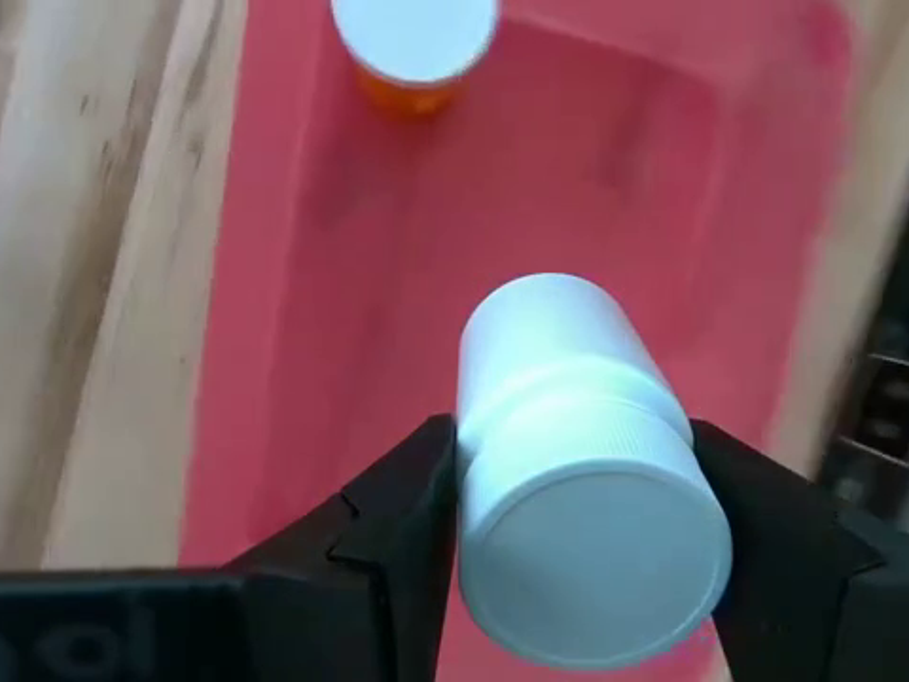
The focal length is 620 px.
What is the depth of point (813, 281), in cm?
28.7
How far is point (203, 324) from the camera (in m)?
0.231
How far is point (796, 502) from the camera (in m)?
0.074
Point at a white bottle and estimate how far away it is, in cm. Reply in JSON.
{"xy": [597, 559], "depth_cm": 7.9}
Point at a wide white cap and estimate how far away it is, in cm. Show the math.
Location: (415, 40)
Opposite edges: (343, 43), (489, 43)
Size in pixels = 489 − 343 = 146 px
Real size ≈ 4.0 cm
Distance from the camera = focal length × real size / size in pixels = 620 × 4.0 / 146 = 17.0 cm
